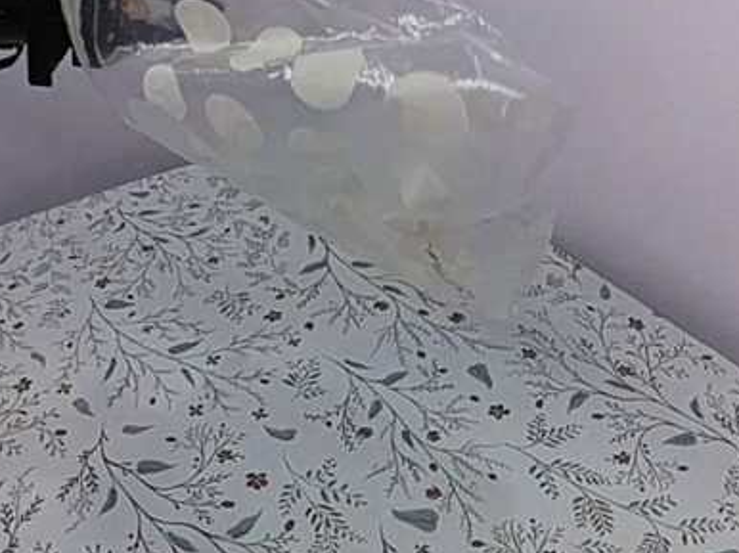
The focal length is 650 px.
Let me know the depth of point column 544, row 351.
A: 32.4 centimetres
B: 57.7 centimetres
B

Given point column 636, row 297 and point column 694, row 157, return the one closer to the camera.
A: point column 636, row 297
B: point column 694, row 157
B

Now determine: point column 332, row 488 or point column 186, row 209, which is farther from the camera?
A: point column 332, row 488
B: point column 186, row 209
B

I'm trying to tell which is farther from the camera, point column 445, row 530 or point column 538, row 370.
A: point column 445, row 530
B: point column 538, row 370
B

